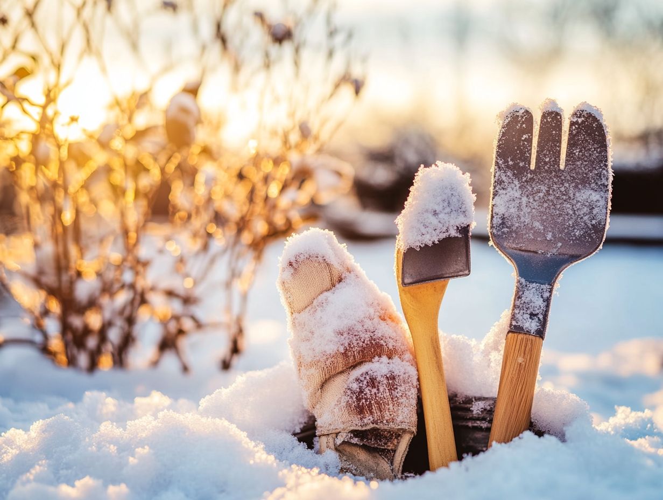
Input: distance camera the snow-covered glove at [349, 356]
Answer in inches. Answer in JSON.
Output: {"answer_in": 22.5}
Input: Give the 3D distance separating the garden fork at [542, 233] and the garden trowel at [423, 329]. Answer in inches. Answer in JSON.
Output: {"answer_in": 4.4}
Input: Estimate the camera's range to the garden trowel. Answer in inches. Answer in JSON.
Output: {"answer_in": 22.6}
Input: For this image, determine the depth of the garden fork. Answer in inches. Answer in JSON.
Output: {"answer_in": 22.2}
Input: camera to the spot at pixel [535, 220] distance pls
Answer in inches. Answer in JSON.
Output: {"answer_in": 22.3}
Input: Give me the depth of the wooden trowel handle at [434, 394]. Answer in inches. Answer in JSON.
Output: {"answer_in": 22.3}
